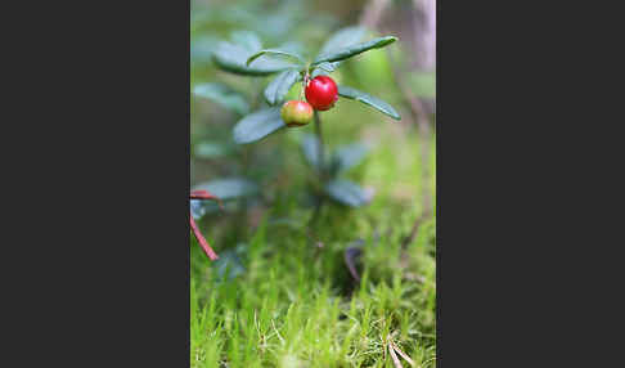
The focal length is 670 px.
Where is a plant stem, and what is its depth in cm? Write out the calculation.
Pixel: (319, 167)
Opposite edges: (313, 225), (318, 112)
Size in pixels = √((318 − 313)² + (225 − 112)²) = 113 px
Actual size ≈ 3.1 cm
Distance = focal length × actual size ÷ size in pixels = 670 × 3.1 ÷ 113 = 18.4 cm
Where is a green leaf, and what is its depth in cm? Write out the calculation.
Pixel: (241, 55)
Opposite edges: (216, 48), (295, 66)
Size in pixels = √((295 − 216)² + (66 − 48)²) = 81 px
Actual size ≈ 2.1 cm
Distance = focal length × actual size ÷ size in pixels = 670 × 2.1 ÷ 81 = 17.4 cm
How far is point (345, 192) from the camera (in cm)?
19.0
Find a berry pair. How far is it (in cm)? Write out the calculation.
Pixel: (315, 101)
Opposite edges: (284, 121), (335, 82)
Size in pixels = √((335 − 284)² + (121 − 82)²) = 64 px
Actual size ≈ 1.4 cm
Distance = focal length × actual size ÷ size in pixels = 670 × 1.4 ÷ 64 = 14.7 cm
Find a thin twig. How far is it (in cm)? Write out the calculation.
Pixel: (202, 241)
Opposite edges: (189, 216), (214, 260)
Size in pixels = √((214 − 189)² + (260 − 216)²) = 51 px
Actual size ≈ 1.1 cm
Distance = focal length × actual size ÷ size in pixels = 670 × 1.1 ÷ 51 = 14.5 cm
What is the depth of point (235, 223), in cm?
19.6
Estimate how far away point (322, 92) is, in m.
0.146
